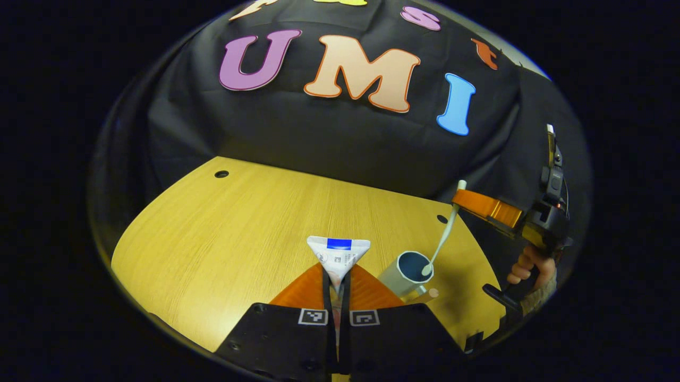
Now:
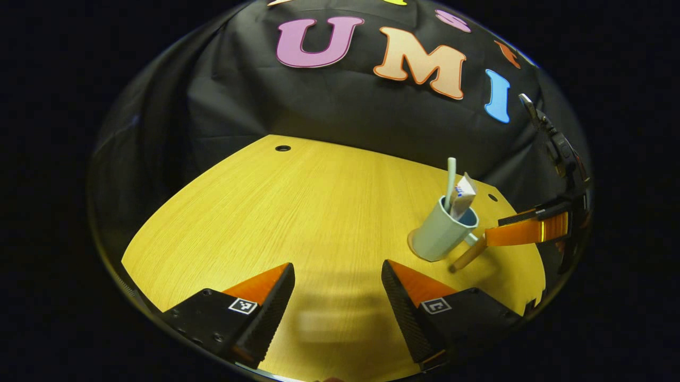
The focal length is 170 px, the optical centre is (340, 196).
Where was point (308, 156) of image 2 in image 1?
[240, 183]
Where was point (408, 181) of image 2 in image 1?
[332, 208]
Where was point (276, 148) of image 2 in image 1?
[215, 174]
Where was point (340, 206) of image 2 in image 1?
[248, 239]
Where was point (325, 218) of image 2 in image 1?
[232, 251]
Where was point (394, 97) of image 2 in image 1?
[328, 116]
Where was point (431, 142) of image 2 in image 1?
[370, 162]
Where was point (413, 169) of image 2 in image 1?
[347, 192]
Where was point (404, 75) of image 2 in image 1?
[337, 91]
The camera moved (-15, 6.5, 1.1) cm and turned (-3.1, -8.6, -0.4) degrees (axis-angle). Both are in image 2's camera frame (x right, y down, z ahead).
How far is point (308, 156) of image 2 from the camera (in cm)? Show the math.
Same point in image 1: (240, 183)
Lens distortion: too large to triangulate
Depth by eye: about 51.7 cm
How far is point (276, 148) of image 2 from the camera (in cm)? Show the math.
Same point in image 1: (215, 174)
Lens distortion: too large to triangulate
Depth by eye: about 54.2 cm
